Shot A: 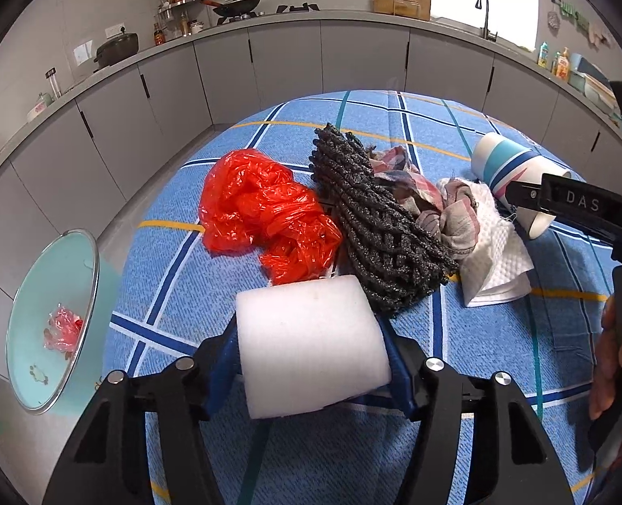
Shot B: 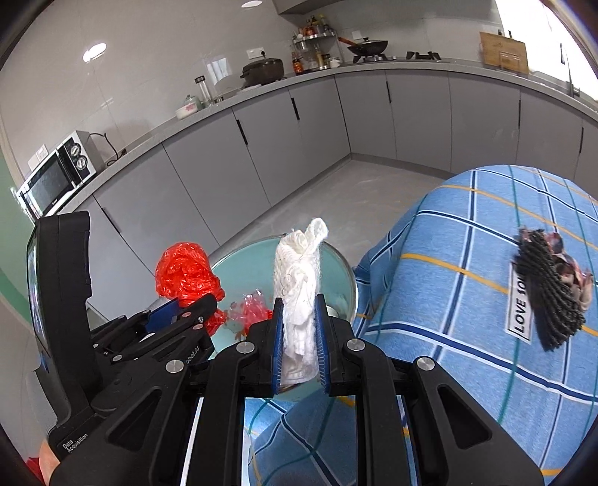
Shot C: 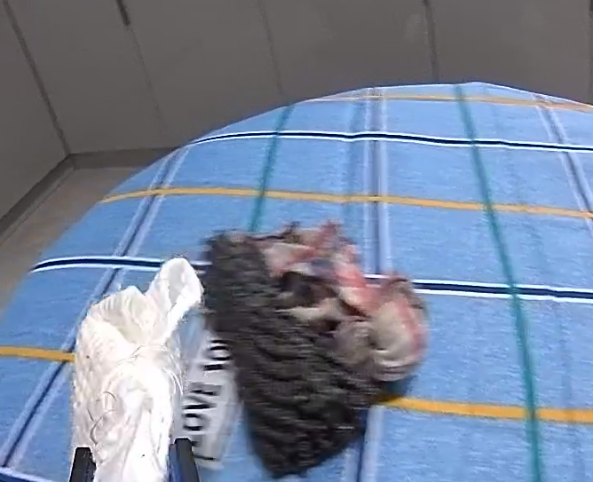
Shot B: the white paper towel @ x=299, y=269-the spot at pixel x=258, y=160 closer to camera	the white paper towel @ x=299, y=269
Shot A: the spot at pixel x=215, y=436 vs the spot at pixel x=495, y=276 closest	the spot at pixel x=215, y=436
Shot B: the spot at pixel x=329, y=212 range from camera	1.37 m
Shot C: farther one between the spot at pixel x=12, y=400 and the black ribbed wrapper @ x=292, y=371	the spot at pixel x=12, y=400
